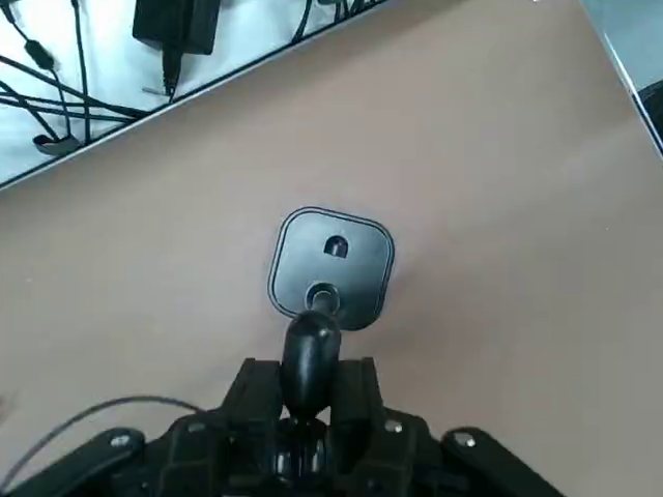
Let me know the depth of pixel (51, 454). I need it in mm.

about 433 mm

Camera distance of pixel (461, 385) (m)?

about 0.444 m

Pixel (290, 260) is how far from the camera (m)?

about 0.428 m

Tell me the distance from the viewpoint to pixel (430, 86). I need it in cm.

about 45.4 cm

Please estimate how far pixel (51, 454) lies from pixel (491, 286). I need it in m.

about 0.517 m

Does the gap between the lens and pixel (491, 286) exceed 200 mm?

yes

